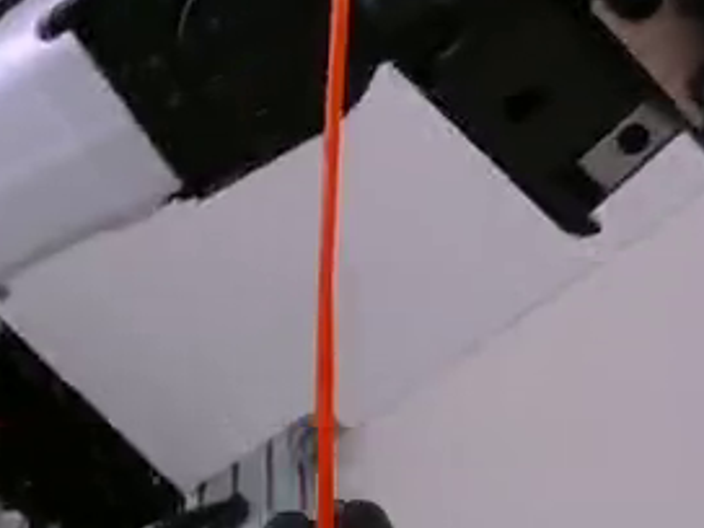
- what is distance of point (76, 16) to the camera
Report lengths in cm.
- It's roughly 22.3 centimeters from the lens.
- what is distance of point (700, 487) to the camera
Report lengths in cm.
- It's roughly 63.7 centimeters from the lens.
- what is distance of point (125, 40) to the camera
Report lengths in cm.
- It's roughly 22.4 centimeters from the lens.
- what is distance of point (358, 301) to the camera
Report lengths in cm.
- It's roughly 86.4 centimeters from the lens.
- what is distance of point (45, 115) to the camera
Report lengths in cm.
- It's roughly 23.5 centimeters from the lens.
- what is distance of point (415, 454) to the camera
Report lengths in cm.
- It's roughly 83.9 centimeters from the lens.
